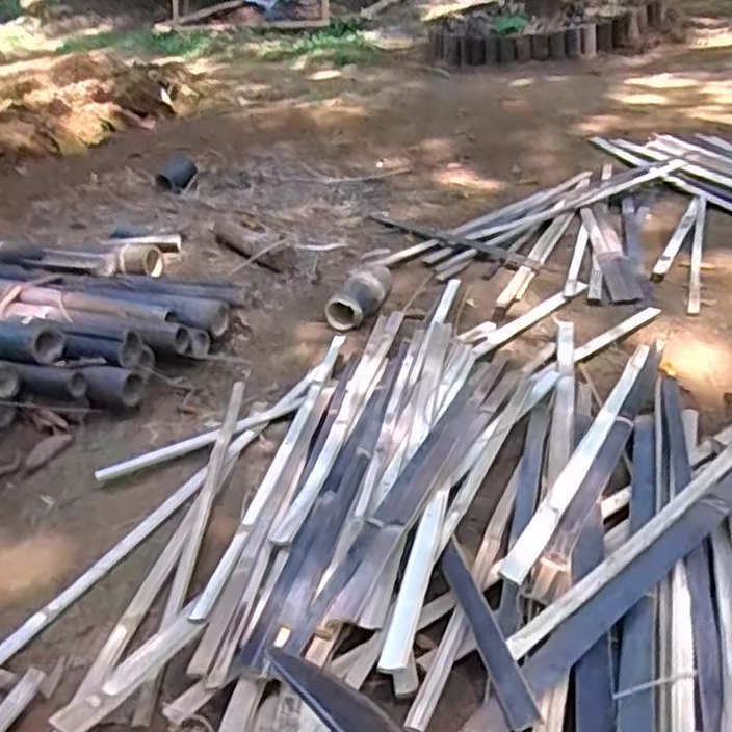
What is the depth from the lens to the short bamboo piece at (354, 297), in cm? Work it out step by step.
Opposite edges: (385, 266), (333, 329)
Actual span across the view ≈ 21.0 cm
Span in the image = √((385 - 333)² + (329 - 266)²) = 82 px
Focal length ≈ 770 px
Distance from the camera = focal length · actual span / span in the image = 770 · 21.0 / 82 = 197.2 cm
